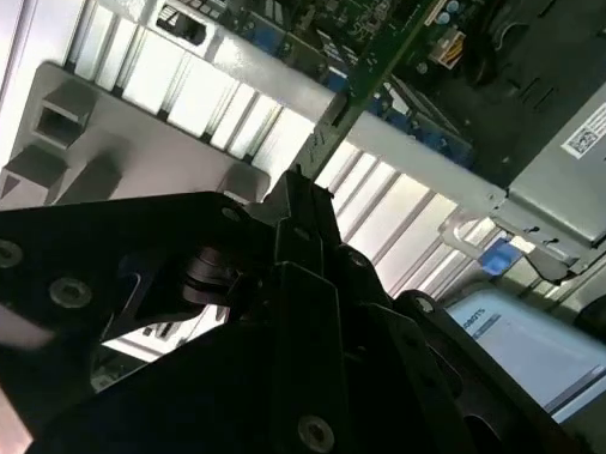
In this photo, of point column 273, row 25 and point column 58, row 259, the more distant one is point column 273, row 25.
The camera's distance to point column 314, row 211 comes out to 6.0 in.
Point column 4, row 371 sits 2.6 in from the camera.
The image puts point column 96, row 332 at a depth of 2.8 in.
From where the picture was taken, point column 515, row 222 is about 10.0 in away.
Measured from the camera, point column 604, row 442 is 80.0 in away.
